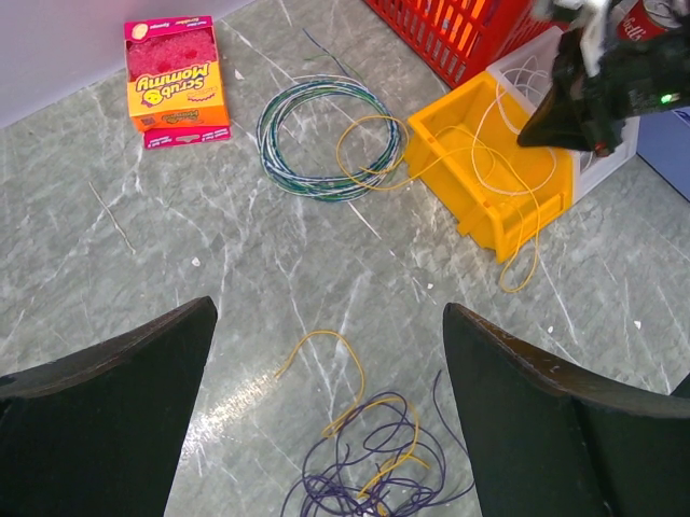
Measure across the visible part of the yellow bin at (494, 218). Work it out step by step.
True span ~ 18.3 cm
Edge pixels: (437, 101), (544, 227)
Span in the image = sqrt((544 - 437)**2 + (227 - 101)**2) = 165 px
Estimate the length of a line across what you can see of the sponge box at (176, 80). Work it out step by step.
True span ~ 10.4 cm
Edge pixels: (127, 86), (220, 76)
Span in the image = sqrt((220 - 127)**2 + (86 - 76)**2) = 94 px
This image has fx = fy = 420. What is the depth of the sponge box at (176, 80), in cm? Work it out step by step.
Distance from the camera = focal length * true span / span in the image = 420 * 10.4 / 94 = 46.5 cm
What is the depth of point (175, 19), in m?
0.503
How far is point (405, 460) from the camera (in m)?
0.414
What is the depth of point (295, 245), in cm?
47.3
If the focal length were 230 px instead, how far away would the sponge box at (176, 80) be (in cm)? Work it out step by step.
Distance from the camera = focal length * true span / span in the image = 230 * 10.4 / 94 = 25.4 cm
